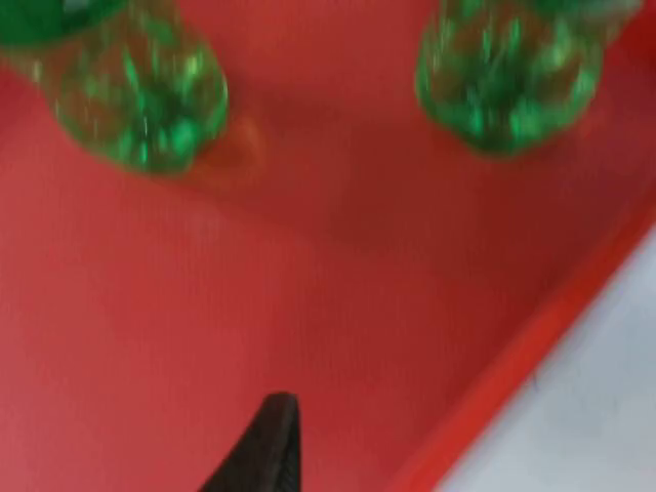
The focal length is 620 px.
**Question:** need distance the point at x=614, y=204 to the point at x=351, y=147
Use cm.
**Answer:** Approximately 10.1 cm.

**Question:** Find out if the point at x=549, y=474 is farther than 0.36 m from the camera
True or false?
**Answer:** False.

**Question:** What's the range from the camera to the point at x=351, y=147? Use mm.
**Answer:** Approximately 249 mm.

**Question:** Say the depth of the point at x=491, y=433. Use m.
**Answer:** Approximately 0.219 m.

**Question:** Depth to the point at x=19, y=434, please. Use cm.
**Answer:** Approximately 23.1 cm.

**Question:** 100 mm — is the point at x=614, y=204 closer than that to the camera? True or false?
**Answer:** False.

